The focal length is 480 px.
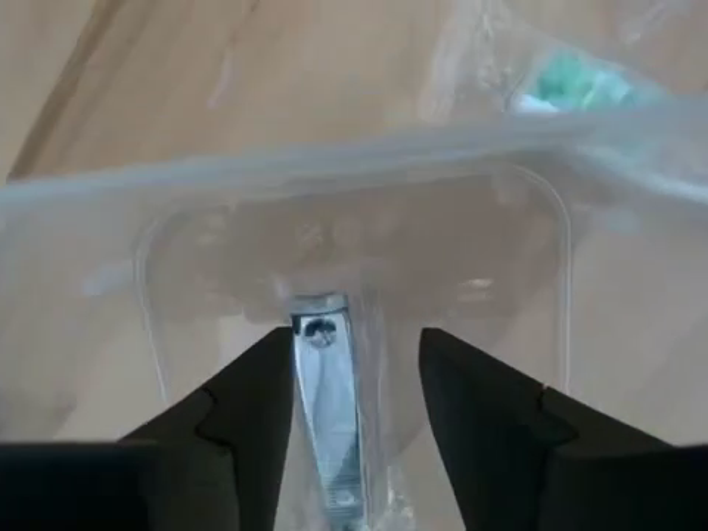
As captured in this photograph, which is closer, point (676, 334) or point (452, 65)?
point (452, 65)

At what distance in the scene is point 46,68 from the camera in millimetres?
116

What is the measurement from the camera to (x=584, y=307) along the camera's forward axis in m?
0.145

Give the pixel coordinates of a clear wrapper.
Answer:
(326, 390)

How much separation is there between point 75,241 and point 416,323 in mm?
100

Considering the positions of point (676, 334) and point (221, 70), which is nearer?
point (221, 70)

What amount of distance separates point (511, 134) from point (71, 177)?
0.389 feet

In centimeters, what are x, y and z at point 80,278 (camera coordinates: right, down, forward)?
(-7.9, 0.4, 13.1)

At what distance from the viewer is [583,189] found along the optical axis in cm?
13.5

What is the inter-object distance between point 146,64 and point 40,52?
2.7 cm

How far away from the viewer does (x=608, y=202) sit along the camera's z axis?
137 millimetres

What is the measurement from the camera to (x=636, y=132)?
13.2 centimetres

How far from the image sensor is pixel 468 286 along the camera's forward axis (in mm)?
140

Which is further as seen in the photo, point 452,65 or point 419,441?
point 419,441

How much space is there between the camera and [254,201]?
5.09 inches

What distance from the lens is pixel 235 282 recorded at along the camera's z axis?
0.135 meters

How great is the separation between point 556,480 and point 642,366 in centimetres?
11.3

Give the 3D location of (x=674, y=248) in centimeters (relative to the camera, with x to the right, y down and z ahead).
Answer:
(9.0, -0.5, 14.2)
